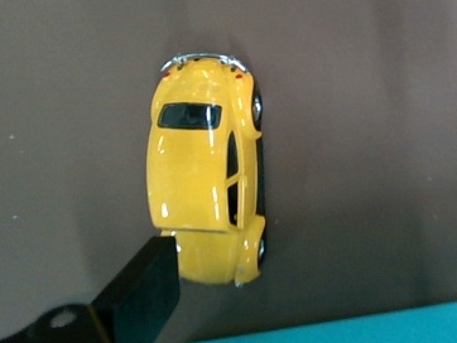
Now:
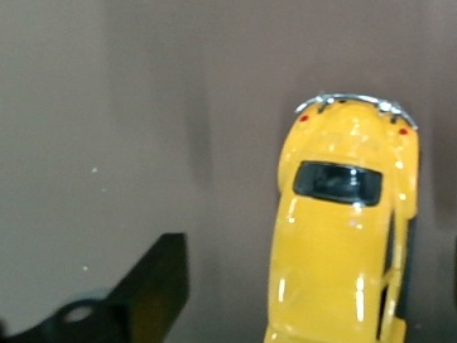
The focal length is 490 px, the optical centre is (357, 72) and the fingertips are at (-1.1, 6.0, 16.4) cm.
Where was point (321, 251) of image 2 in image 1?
[180, 164]
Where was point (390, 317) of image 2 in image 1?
[243, 210]
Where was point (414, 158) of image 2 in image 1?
[249, 94]
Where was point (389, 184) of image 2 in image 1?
[227, 114]
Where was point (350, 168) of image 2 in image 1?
[198, 105]
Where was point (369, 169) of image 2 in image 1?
[212, 105]
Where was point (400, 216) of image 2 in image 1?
[240, 135]
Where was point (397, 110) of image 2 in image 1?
[233, 61]
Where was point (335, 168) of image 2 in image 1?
[187, 106]
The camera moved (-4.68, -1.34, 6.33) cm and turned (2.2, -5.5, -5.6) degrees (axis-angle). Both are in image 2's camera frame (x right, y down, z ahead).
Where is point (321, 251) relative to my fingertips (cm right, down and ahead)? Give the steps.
Match in image 1: (180, 164)
Lens distortion: small
Corrected for the turn = (180, 164) rotated by (-2.2, 5.5, 5.6) degrees = (222, 165)
Disparity in x = 222 − 321 = -99 px
Pixels from centre = 222 − 357 = -135 px
Depth = (focal length × move right − pixels from centre × move ahead) / disparity = (490 × (-4.68) − (-135) × 6.33) / (-99) = (-2293.2 − (-854.55)) / (-99) = -1438.65 / (-99) = 14.5 cm
Right of the camera = (x − centre x) × depth / focal length = (321 − 357) × 14.5 / 490 = -1.1 cm
Down from the camera = (y − centre y) × depth / focal length = (251 − 72) × 14.5 / 490 = 5.3 cm
From the fingertips = (right, down, depth) − fingertips = (-1.1, 5.3, 14.5) − (-1.1, 6.0, 16.4) = (0.0, -0.7, -1.9) cm
Would closing now pinch that exact spot? yes
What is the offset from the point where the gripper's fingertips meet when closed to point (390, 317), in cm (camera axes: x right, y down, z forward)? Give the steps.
Match in image 1: (243, 210)
Lens distortion: small
Corrected for the turn = (243, 210) rotated by (-2.2, 5.5, 5.6) degrees = (277, 218)
Disparity in x = 277 − 390 = -113 px
Pixels from centre = 277 − 357 = -80 px
Depth = (focal length × move right − pixels from centre × move ahead) / disparity = (490 × (-4.68) − (-80) × 6.33) / (-113) = (-2293.2 − (-506.4)) / (-113) = -1786.8 / (-113) = 15.8 cm
Right of the camera = (x − centre x) × depth / focal length = (390 − 357) × 15.8 / 490 = 1.1 cm
Down from the camera = (y − centre y) × depth / focal length = (317 − 72) × 15.8 / 490 = 7.9 cm
From the fingertips = (right, down, depth) − fingertips = (1.1, 7.9, 15.8) − (-1.1, 6.0, 16.4) = (2.2, 1.9, -0.6) cm
Would closing now pinch that exact spot? no
